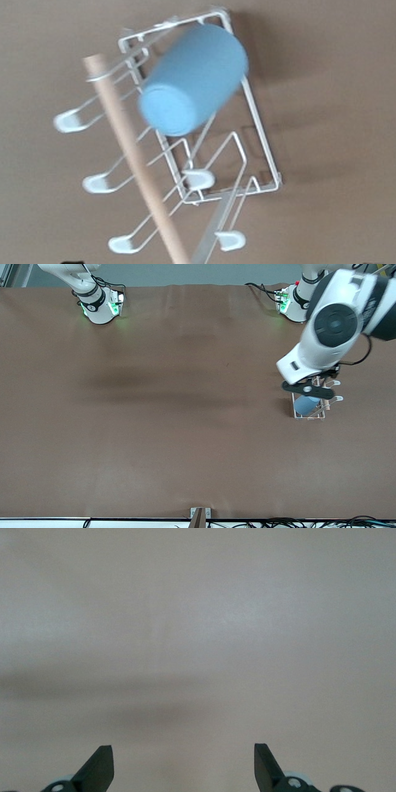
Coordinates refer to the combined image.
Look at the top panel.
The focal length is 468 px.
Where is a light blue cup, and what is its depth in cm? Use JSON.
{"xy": [192, 79], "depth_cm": 39.5}
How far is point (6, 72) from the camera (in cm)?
60.7
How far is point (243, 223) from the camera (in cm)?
62.8
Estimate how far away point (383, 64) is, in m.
0.50
